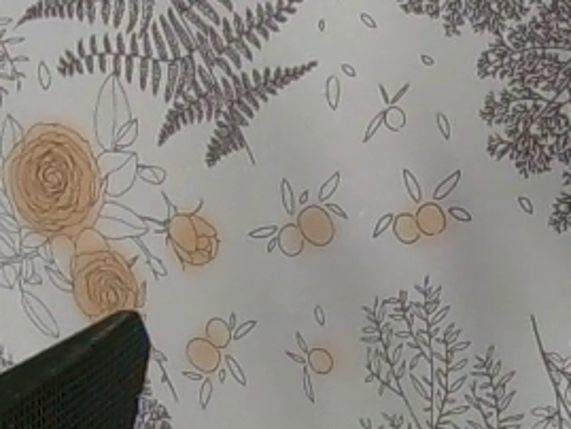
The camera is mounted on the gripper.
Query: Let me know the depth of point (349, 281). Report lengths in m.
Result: around 0.257 m
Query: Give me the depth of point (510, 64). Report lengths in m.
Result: around 0.228 m
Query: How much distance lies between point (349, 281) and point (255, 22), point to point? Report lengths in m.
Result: around 0.085 m
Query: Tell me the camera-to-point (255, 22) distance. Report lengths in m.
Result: around 0.260 m
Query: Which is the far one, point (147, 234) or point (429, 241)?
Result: point (147, 234)
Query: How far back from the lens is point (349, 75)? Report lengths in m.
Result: around 0.249 m
